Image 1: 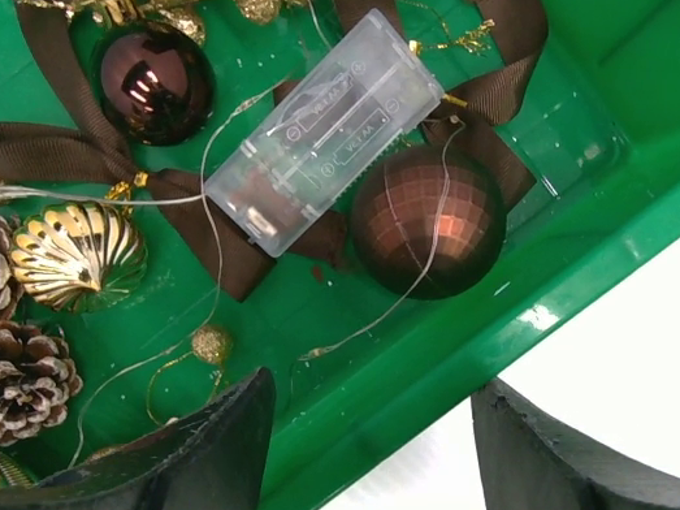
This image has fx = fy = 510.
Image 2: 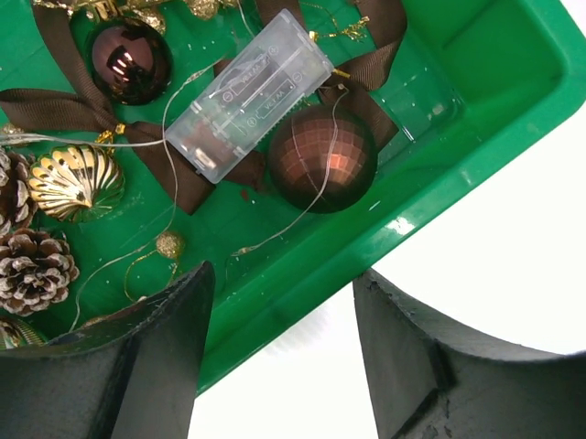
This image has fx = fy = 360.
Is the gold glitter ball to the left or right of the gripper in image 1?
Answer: Left
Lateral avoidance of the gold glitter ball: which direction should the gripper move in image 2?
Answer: Right
